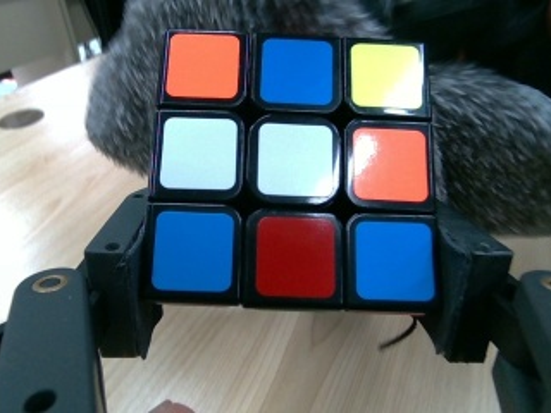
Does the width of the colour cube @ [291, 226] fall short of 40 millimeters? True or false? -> False
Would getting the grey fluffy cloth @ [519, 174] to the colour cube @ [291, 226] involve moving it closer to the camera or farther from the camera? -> Closer
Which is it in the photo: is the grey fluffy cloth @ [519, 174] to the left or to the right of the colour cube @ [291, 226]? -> Right
